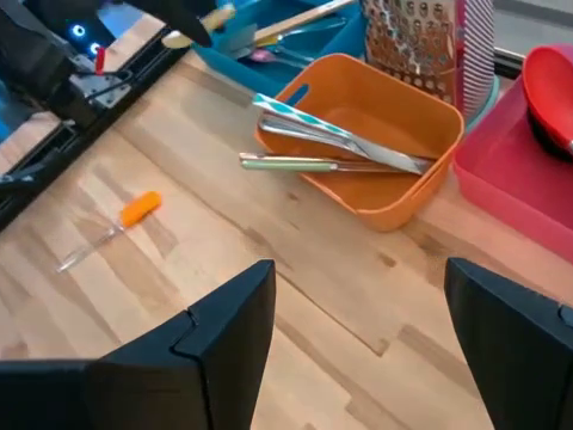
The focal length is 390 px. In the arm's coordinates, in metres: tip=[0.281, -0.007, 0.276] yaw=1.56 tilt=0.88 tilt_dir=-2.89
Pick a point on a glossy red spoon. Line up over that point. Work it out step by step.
Glossy red spoon: pixel (572, 102)
Going straight down, the gripper lands at: (440, 372)
Error right in the picture: about 0.160 m
Error up in the picture: about 0.240 m
Picture right, in the arm's axes = (cos(yaw), sin(yaw)) = (cos(1.56), sin(1.56)) = (0.011, 1.000)
Picture up, in the arm's axes = (-sin(yaw), cos(yaw)) = (-1.000, 0.011)
Move = error right * picture right + error up * picture up = 0.160 * (0.011, 1.000) + 0.240 * (-1.000, 0.011) = (-0.238, 0.163) m
New position = tip + move = (0.281, -0.007) + (-0.238, 0.163) = (0.043, 0.156) m
Distance to move = sqrt((-0.238)^2 + 0.163^2) = 0.288 m
Lined up before moving (within 0.02 m)? 0.288 >= 0.02, so no
